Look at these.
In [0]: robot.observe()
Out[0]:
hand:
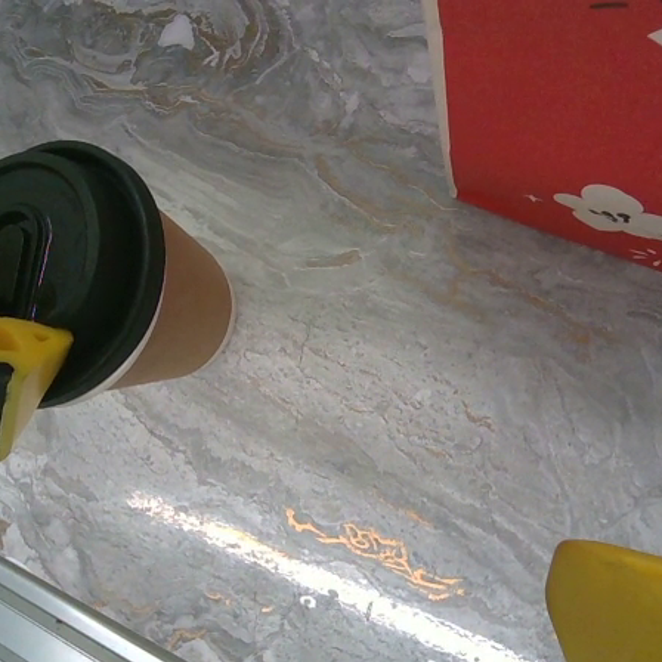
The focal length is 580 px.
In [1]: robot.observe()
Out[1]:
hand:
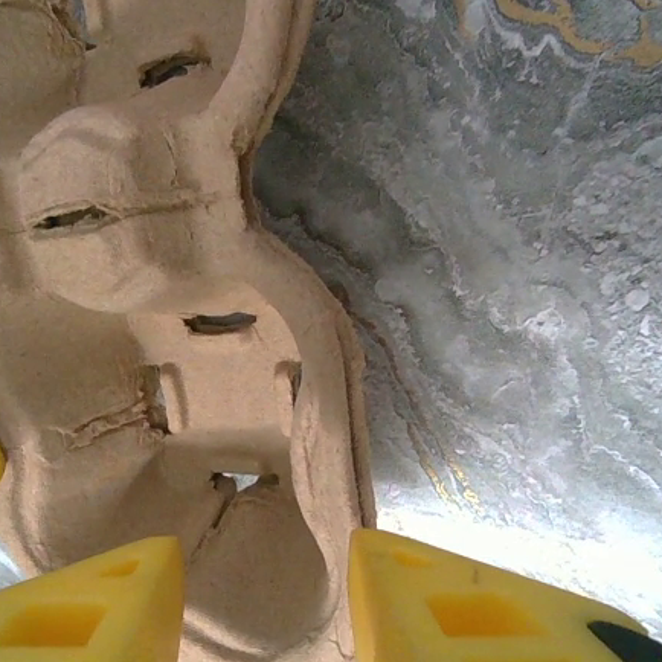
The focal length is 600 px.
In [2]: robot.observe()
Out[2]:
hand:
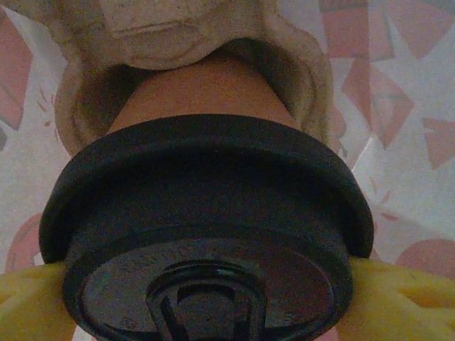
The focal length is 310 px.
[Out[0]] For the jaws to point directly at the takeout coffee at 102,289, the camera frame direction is up.
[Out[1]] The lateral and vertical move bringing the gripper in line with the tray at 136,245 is 24mm to the left and 40mm up.
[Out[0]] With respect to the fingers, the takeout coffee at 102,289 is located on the left.
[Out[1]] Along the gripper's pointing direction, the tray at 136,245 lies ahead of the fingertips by 39mm.
